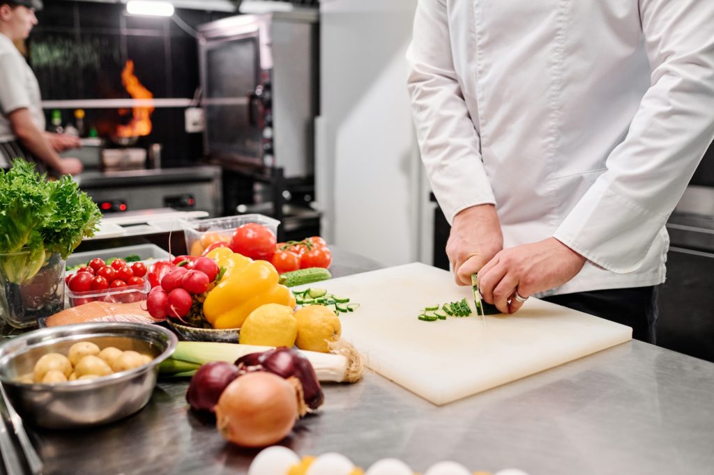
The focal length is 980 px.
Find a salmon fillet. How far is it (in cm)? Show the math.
Pixel: (102, 313)
Edges: (48, 317), (148, 312)
Span in pixels = sqrt((148 - 48)^2 + (317 - 312)^2) = 100 px
Physical span: about 12.9 cm
Distance = focal length * physical span / span in pixels = 980 * 12.9 / 100 = 126.4 cm
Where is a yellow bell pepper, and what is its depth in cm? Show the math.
Pixel: (244, 292)
Edges: (203, 314), (277, 274)
Span in pixels = sqrt((277 - 203)^2 + (314 - 274)^2) = 84 px
Physical span: about 10.3 cm
Distance = focal length * physical span / span in pixels = 980 * 10.3 / 84 = 120.2 cm
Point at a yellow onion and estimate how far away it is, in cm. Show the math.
Pixel: (258, 409)
Edges: (217, 427), (298, 391)
Span in pixels = sqrt((298 - 217)^2 + (427 - 391)^2) = 89 px
Physical span: about 8.7 cm
Distance = focal length * physical span / span in pixels = 980 * 8.7 / 89 = 95.8 cm
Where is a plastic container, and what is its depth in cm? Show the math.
Pixel: (119, 253)
Edges: (67, 258), (168, 253)
Span in pixels = sqrt((168 - 67)^2 + (258 - 253)^2) = 101 px
Physical span: about 17.5 cm
Distance = focal length * physical span / span in pixels = 980 * 17.5 / 101 = 169.8 cm
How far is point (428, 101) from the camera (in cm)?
157.3
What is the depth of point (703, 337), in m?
1.952
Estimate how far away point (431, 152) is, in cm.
155.9
